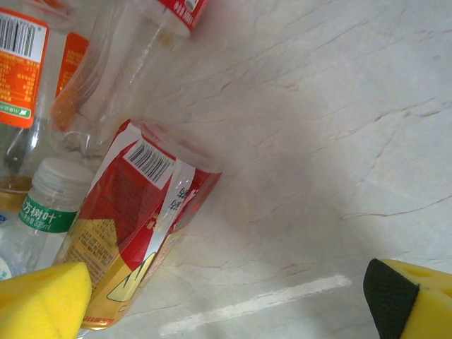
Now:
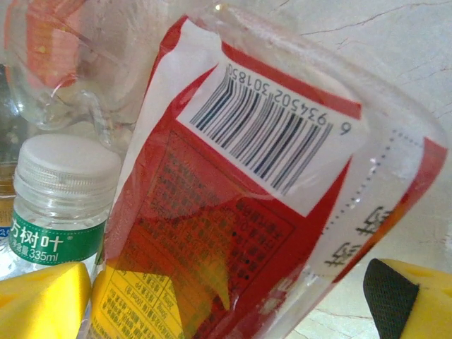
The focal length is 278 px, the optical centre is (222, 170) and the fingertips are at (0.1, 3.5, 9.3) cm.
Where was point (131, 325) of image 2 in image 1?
[92, 245]
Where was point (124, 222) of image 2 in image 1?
[94, 198]
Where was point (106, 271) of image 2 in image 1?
[84, 221]
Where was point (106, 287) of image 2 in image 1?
[82, 228]
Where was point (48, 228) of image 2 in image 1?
[49, 208]
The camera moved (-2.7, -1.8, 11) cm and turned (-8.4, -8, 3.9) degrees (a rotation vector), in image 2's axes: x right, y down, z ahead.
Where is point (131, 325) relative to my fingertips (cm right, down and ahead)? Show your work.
Same point in image 1: (92, 245)
Lens distortion: small
Without the rotation = (92, 245) rotated by (8.4, 8, -3.9) degrees = (143, 207)
Shift in y = 207 − 325 = -118 px
Pixels from centre = 207 − 170 = 37 px
Depth = (focal length × move down − pixels from centre × move ahead) / shift = (278 × (-1.8) − 37 × 11) / (-118) = (-500.4 − 407) / (-118) = -907.4 / (-118) = 7.7 cm
Right of the camera = (x − centre x) × depth / focal length = (131 − 222) × 7.7 / 278 = -2.5 cm
Down from the camera = (y − centre y) × depth / focal length = (325 − 170) × 7.7 / 278 = 4.3 cm
Offset = (right, down, depth) − fingertips = (-2.5, 4.3, 7.7) − (0.1, 3.5, 9.3) = (-2.6, 0.8, -1.6) cm
Between the fingers? maybe
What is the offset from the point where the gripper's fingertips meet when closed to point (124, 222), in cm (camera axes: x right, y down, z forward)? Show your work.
Same point in image 1: (94, 198)
Lens distortion: small
Without the rotation = (94, 198) rotated by (8.4, 8, -3.9) degrees = (140, 164)
Shift in y = 164 − 222 = -58 px
Pixels from centre = 164 − 170 = -6 px
Depth = (focal length × move down − pixels from centre × move ahead) / shift = (278 × (-1.8) − (-6) × 11) / (-58) = (-500.4 − (-66)) / (-58) = -434.4 / (-58) = 7.5 cm
Right of the camera = (x − centre x) × depth / focal length = (124 − 222) × 7.5 / 278 = -2.6 cm
Down from the camera = (y − centre y) × depth / focal length = (222 − 170) × 7.5 / 278 = 1.4 cm
Offset = (right, down, depth) − fingertips = (-2.6, 1.4, 7.5) − (0.1, 3.5, 9.3) = (-2.7, -2.1, -1.8) cm
Between the fingers? no
